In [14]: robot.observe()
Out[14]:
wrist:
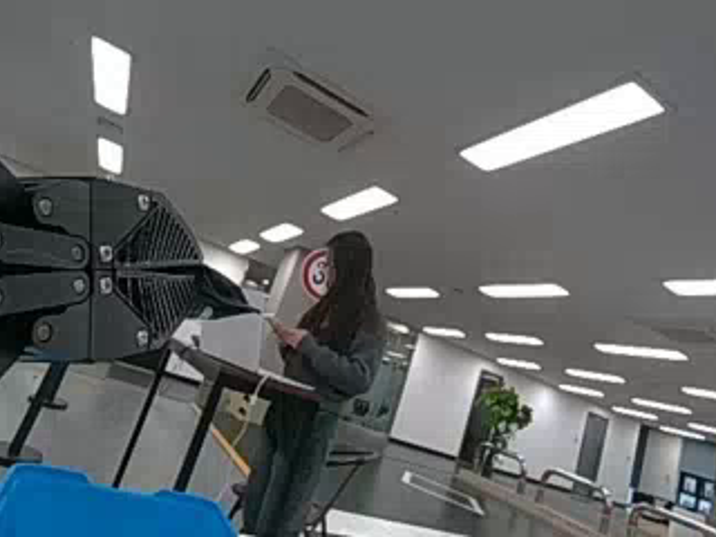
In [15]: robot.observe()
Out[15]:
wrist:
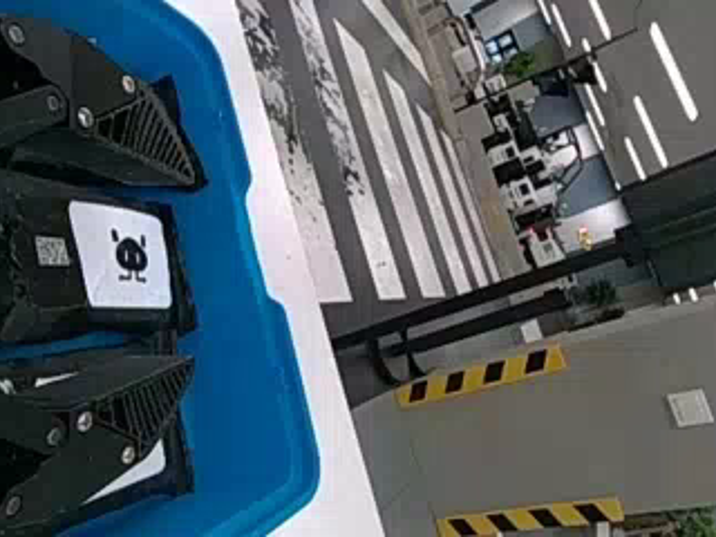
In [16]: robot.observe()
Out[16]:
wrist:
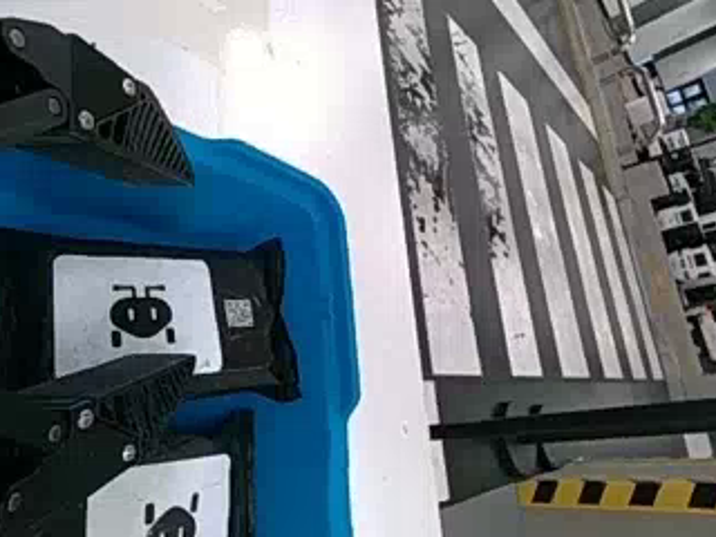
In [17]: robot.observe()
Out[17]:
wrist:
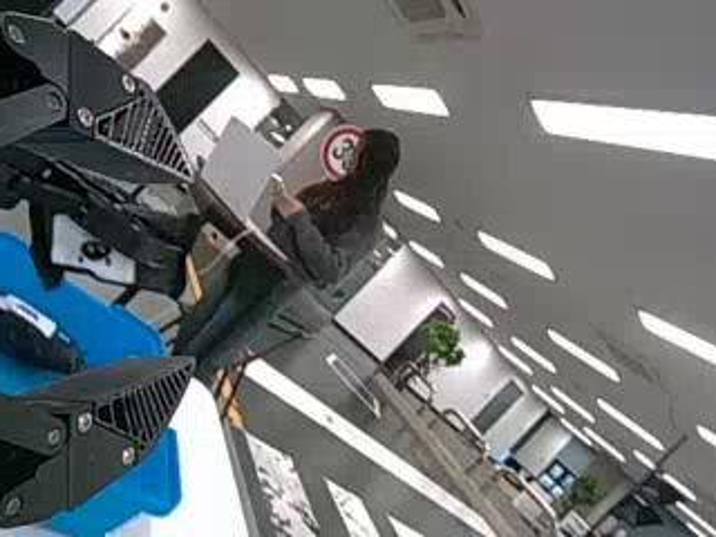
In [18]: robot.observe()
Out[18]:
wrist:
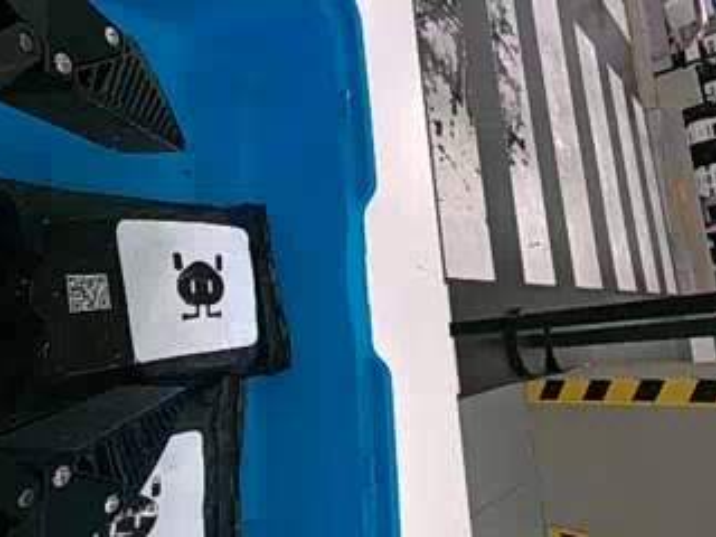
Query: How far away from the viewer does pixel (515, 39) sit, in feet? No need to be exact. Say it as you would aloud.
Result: ten feet
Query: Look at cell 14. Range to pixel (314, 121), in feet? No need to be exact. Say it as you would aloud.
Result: eleven feet
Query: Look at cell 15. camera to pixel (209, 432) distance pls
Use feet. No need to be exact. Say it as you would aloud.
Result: one foot
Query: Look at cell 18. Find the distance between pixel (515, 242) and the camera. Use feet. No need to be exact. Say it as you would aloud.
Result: eight feet
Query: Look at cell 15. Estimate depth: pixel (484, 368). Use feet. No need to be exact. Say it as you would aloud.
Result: seven feet
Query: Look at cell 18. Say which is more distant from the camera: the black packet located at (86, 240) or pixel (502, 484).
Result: pixel (502, 484)
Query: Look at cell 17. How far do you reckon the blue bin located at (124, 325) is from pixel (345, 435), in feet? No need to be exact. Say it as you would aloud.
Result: thirteen feet
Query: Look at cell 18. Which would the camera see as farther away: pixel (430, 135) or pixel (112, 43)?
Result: pixel (430, 135)
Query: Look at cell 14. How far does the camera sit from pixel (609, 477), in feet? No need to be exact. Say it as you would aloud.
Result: twenty-one feet
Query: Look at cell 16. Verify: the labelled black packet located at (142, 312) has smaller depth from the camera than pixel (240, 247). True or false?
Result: true
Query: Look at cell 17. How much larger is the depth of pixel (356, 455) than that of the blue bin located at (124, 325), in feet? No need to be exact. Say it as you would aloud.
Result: twelve feet
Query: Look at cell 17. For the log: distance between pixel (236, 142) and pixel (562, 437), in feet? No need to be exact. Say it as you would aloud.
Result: twenty-five feet
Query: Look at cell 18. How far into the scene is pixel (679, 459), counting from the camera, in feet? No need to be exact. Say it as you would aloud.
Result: six feet
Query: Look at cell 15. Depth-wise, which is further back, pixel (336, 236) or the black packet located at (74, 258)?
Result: pixel (336, 236)
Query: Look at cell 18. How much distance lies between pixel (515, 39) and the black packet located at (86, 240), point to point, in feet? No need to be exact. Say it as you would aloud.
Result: eleven feet
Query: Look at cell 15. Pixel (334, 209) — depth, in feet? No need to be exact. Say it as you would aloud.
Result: eight feet
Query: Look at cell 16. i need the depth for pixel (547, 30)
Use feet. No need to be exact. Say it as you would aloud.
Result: eighteen feet
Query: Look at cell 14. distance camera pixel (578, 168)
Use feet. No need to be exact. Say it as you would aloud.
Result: ten feet
